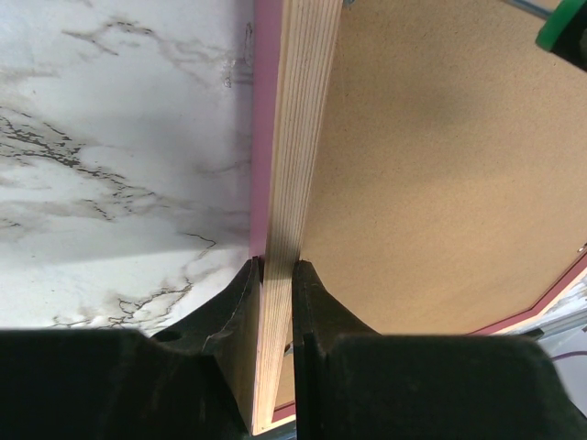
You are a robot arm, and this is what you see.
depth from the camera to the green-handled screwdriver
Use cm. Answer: 6 centimeters or so.
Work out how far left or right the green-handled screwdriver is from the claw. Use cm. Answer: Best guess: 5 centimeters to the right.
